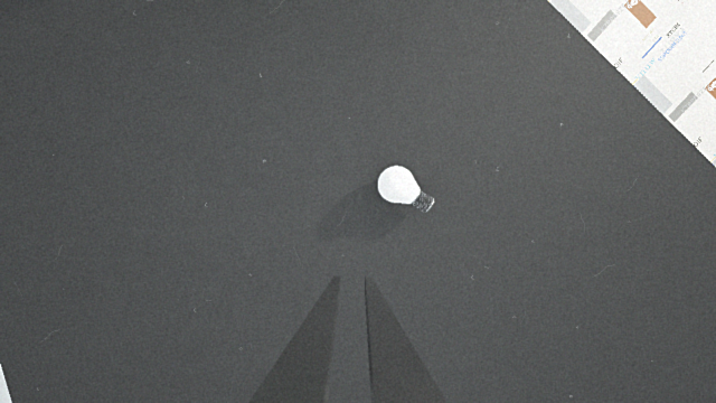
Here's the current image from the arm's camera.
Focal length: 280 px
(1) How far does the hand have to reach forward to get level with the bulb?
Solution: 0.064 m.
(2) How much should the hand move in the plane perpendicular to the gripper's axis to point right at the bulb?
Solution: 0.031 m to the right, 0.030 m up.
(3) Looking at the image, is pixel x=69, y=53 situated on the gripper's left or right?
Solution: Left.
(4) Which way to pixel x=536, y=34 from the tool tip, left or right?
Solution: Right.
(5) What is the separation between the fingertips and pixel x=83, y=114?
Solution: 0.219 m.
